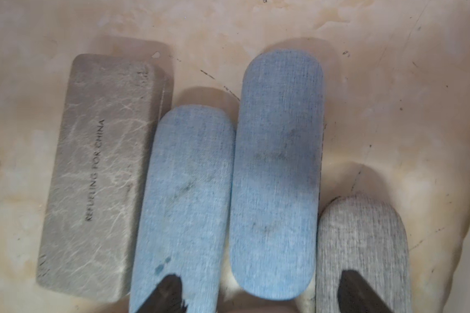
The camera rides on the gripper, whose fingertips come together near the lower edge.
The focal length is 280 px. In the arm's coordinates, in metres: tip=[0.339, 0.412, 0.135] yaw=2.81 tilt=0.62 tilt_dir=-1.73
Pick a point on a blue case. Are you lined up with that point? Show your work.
Blue case: at (274, 174)
Going straight down, the gripper lands at: (274, 245)
Gap right in the image ≈ 0.000 m
Gap up in the image ≈ 0.042 m
Image right, in the arm's axes = (cos(yaw), sin(yaw)) = (cos(2.81), sin(2.81)) = (-0.946, 0.326)
Image up, in the arm's axes = (-sin(yaw), cos(yaw)) = (-0.326, -0.946)
Move = gap right * image right + gap up * image up = 0.000 * (-0.946, 0.326) + 0.042 * (-0.326, -0.946) = (-0.014, -0.040) m
Goal = tip + move = (0.339, 0.412) + (-0.014, -0.040) = (0.325, 0.372) m
Distance to move = sqrt((-0.014)^2 + (-0.040)^2) = 0.042 m
Lined up (within 0.02 m)? 0.042 >= 0.02, so no
